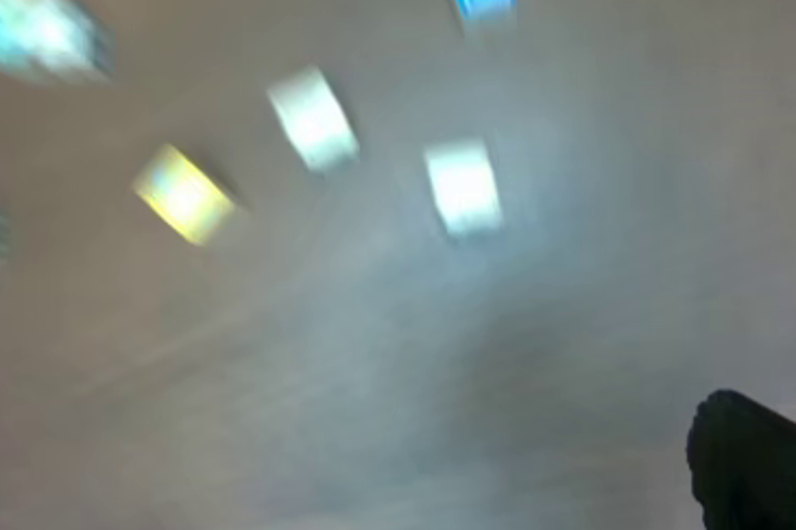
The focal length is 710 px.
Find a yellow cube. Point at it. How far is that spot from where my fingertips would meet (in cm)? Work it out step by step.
Where the fingertips would meet: at (352, 425), depth ≈ 9.5 cm
Yellow cube: at (177, 190), depth ≈ 38.9 cm
Ahead = object depth − fingertip depth = 38.9 − 9.5 = 29.4 cm
Right of the fingertips ≈ -9.6 cm
Down from the fingertips ≈ -2.1 cm
Distance = √(ahead² + right² + down²) = √(29.4² + (-9.6)² + (-2.1)²) = 31.0 cm
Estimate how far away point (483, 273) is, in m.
0.370
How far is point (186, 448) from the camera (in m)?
0.381
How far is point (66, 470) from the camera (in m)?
0.392
